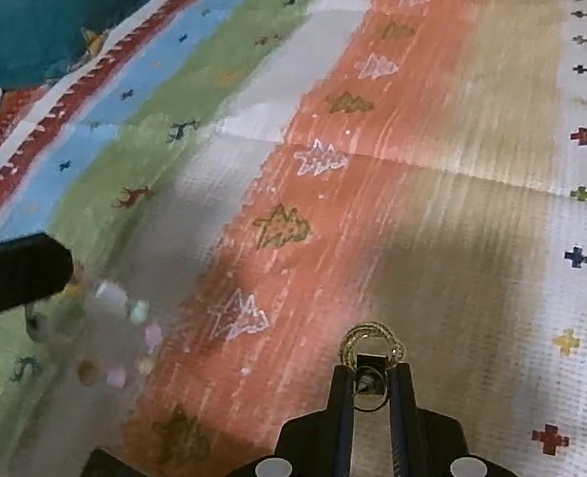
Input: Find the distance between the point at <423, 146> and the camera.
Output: Its depth is about 329 millimetres.
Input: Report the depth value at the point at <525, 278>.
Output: The point at <525, 278> sits about 245 millimetres away.
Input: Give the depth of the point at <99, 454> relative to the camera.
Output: That's 177 millimetres.
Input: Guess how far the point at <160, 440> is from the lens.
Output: I'd estimate 240 millimetres.
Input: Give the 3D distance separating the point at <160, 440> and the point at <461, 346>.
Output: Straight line: 178 millimetres.
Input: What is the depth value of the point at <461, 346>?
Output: Looks like 232 millimetres.
